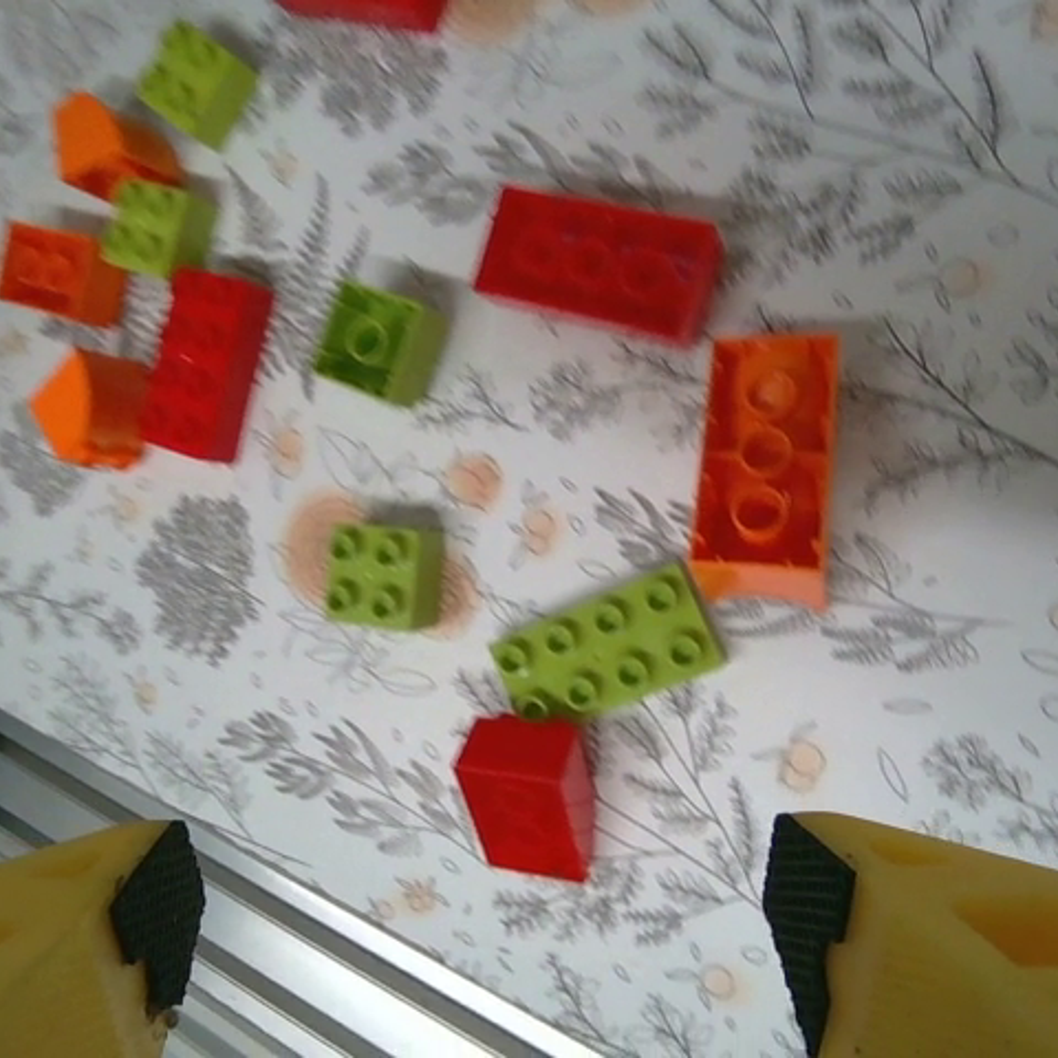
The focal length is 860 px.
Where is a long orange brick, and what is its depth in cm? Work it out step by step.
Pixel: (765, 468)
Opposite edges: (757, 593), (770, 335)
Size in pixels = sqrt((770 - 757)**2 + (593 - 335)**2) = 258 px
True size ~ 6.7 cm
Distance from the camera = focal length * true size / size in pixels = 860 * 6.7 / 258 = 22.3 cm
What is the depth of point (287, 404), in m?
0.30
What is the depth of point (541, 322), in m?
0.27
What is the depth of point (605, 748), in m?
0.26
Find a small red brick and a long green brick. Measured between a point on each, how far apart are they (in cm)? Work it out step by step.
Small red brick: at (527, 796), depth ~ 23.4 cm
Long green brick: at (611, 640), depth ~ 24.6 cm
Gap in the image plane ~ 4.8 cm
Depth gap = 24.6 - 23.4 = 1.2 cm
Straight-line distance = sqrt(gap in the image plane**2 + depth gap**2) = sqrt(4.8**2 + 1.2**2) = 4.9 cm
